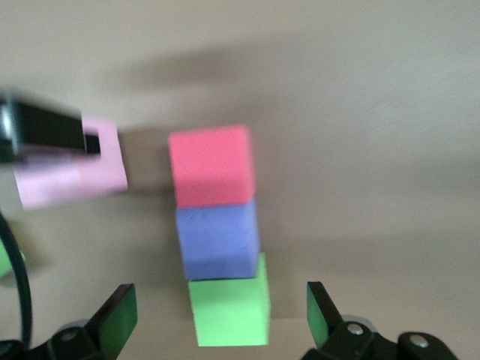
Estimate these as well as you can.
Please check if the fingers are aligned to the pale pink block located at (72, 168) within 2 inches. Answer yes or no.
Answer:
No.
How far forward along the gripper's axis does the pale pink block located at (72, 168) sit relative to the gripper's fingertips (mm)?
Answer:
67
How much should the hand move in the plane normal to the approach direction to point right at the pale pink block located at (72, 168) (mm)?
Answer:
left by 119 and up by 62
